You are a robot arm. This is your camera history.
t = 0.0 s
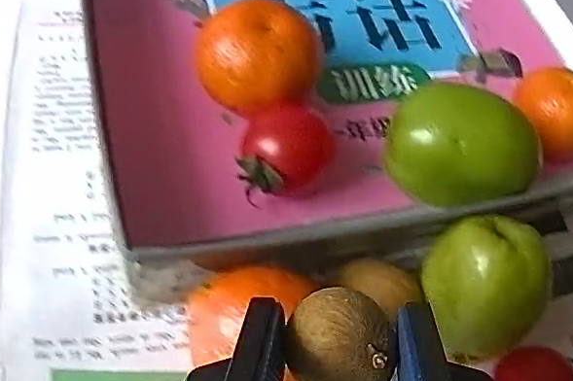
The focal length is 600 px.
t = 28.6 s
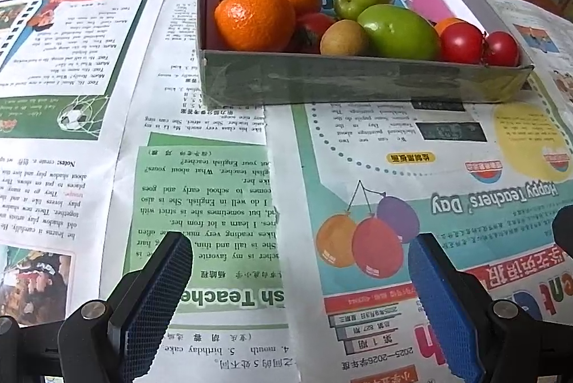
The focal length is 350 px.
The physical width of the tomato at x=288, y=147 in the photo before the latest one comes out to 1.2 inches.
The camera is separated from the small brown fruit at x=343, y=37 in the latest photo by 6.9 inches.
